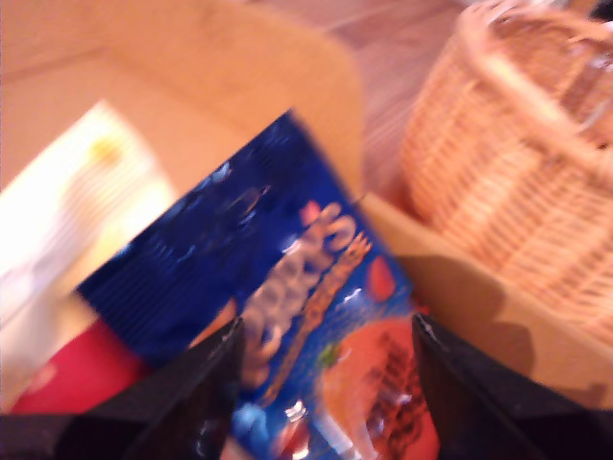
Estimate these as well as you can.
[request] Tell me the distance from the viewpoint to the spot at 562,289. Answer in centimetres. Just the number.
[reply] 20.6
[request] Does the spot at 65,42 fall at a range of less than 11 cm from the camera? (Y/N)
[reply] N
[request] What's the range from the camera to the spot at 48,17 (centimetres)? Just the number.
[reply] 26.6
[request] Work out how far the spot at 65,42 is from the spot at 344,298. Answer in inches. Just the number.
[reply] 9.5
